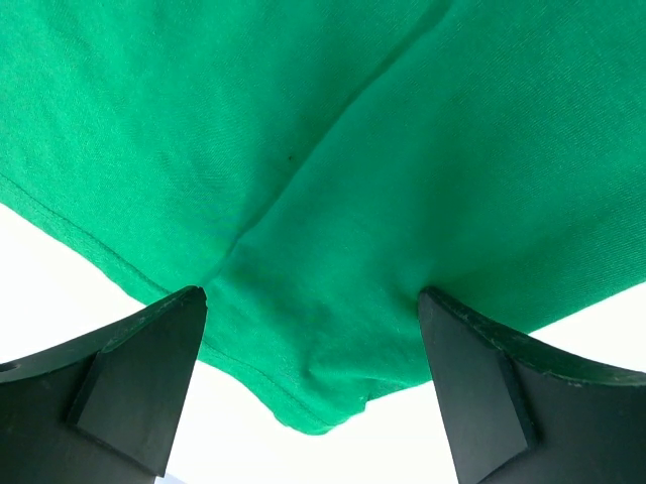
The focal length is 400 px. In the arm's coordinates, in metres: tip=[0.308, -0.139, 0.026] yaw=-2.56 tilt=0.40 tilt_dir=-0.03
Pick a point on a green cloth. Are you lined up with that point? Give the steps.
Green cloth: pixel (310, 160)
Spot straight below the gripper: (312, 285)
Error right in the picture ≈ 0.000 m
Error up in the picture ≈ 0.051 m
Picture right, in the arm's axes = (cos(yaw), sin(yaw)) = (cos(-2.56), sin(-2.56)) = (-0.836, -0.549)
Picture up, in the arm's axes = (-sin(yaw), cos(yaw)) = (0.549, -0.836)
Move = error right * picture right + error up * picture up = 0.000 * (-0.836, -0.549) + 0.051 * (0.549, -0.836) = (0.028, -0.043) m
New position = tip + move = (0.308, -0.139) + (0.028, -0.043) = (0.336, -0.182) m
Distance to move = sqrt(0.028^2 + (-0.043)^2) = 0.051 m
Lined up (within 0.02 m)? 0.051 >= 0.02, so no
